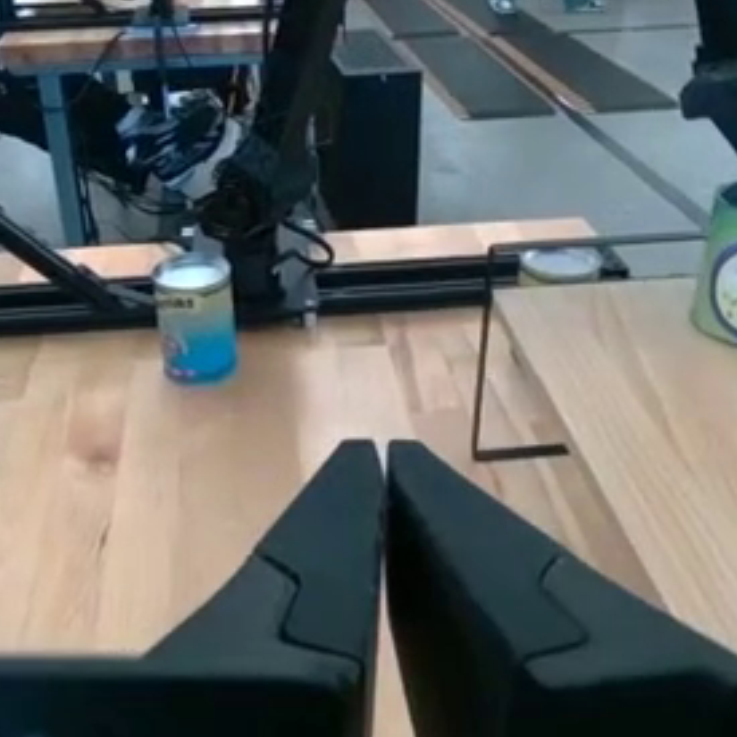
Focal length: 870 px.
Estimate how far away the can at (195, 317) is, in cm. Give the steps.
Physical size ≈ 11.2 cm
Opposite edges: (189, 252), (201, 380)
Apparent size = √((201 - 189)² + (380 - 252)²) = 129 px
Depth = focal length × physical size / apparent size = 870 × 11.2 / 129 = 75.5 cm
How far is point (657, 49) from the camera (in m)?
4.65
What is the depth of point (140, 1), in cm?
200.3
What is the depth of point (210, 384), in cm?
76.9
